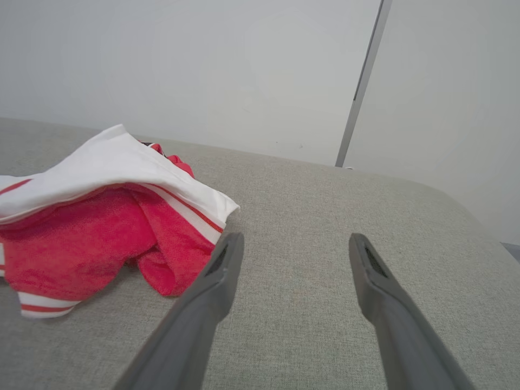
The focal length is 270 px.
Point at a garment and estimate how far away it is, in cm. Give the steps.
Location: (116, 209)
Opposite edges: (34, 317), (136, 140)
Size in pixels = √((136 − 34)² + (317 − 140)²) = 204 px
Actual size ≈ 14.1 cm
Depth = focal length × actual size ÷ size in pixels = 270 × 14.1 ÷ 204 = 18.7 cm
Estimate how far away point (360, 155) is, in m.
0.72
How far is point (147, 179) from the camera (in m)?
0.18
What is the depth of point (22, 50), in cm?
57.8
